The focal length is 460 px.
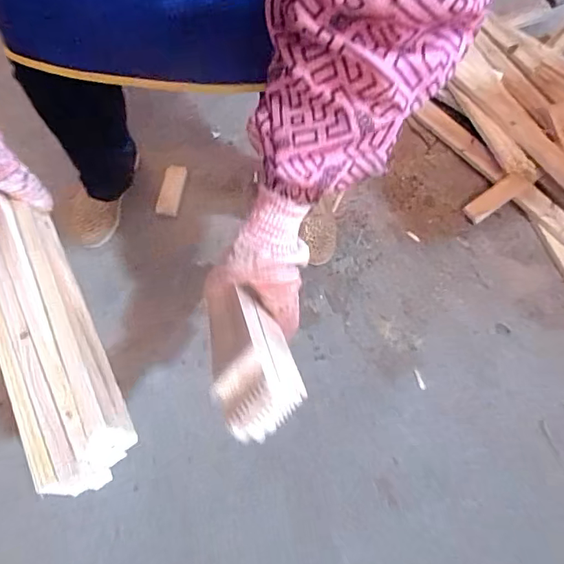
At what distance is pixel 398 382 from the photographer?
2.683ft

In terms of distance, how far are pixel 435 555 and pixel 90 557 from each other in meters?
0.547

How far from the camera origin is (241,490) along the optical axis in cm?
73.1

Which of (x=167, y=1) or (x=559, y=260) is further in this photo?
(x=559, y=260)

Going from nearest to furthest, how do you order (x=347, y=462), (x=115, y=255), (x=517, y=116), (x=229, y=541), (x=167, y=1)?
(x=167, y=1) < (x=229, y=541) < (x=347, y=462) < (x=115, y=255) < (x=517, y=116)

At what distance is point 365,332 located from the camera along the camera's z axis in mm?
847

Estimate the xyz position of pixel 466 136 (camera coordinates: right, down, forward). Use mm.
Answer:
(366, -286, 982)

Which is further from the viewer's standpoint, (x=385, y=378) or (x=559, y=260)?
(x=559, y=260)

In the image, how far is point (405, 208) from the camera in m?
0.951

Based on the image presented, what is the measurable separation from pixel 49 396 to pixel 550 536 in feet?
2.683

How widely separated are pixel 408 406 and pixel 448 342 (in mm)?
146

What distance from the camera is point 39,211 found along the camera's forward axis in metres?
0.436

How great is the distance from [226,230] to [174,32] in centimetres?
43.3

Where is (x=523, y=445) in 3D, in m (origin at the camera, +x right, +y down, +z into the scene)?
(0.416, 0.284, 0.803)

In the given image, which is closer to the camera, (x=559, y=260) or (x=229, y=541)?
(x=229, y=541)

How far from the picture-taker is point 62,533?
27.27 inches

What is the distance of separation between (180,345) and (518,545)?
25.43 inches

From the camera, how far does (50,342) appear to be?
32.8 cm

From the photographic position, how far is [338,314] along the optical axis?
2.831 ft

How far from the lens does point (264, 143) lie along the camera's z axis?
0.385m

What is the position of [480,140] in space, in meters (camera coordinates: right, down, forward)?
(0.390, -0.274, 0.970)

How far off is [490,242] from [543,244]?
0.100m

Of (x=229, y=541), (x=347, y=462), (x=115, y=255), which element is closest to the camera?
(x=229, y=541)
